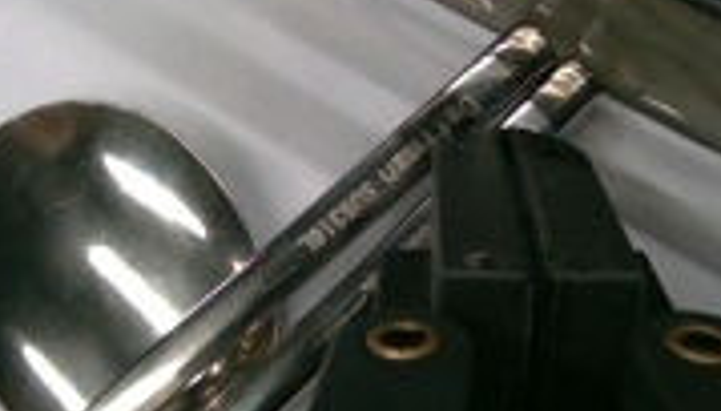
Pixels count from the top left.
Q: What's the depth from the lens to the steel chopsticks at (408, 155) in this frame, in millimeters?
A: 95 mm
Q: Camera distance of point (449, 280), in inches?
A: 2.8 in
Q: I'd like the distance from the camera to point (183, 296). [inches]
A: 4.0 in
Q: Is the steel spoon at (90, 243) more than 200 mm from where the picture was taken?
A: nope
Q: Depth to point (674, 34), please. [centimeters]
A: 9.2 cm
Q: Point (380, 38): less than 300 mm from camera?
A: yep
